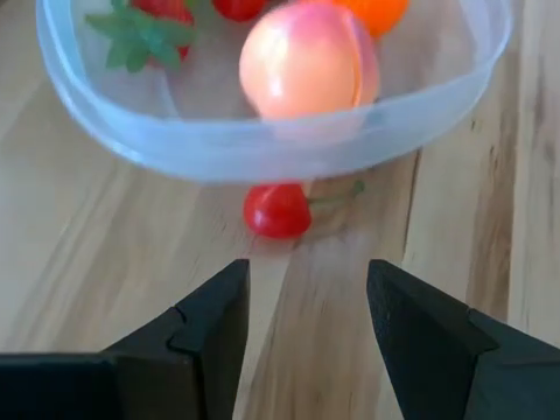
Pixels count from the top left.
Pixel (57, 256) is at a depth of 155 millimetres.
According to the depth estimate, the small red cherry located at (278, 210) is 146 millimetres from the camera.
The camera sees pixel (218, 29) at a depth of 193 millimetres.
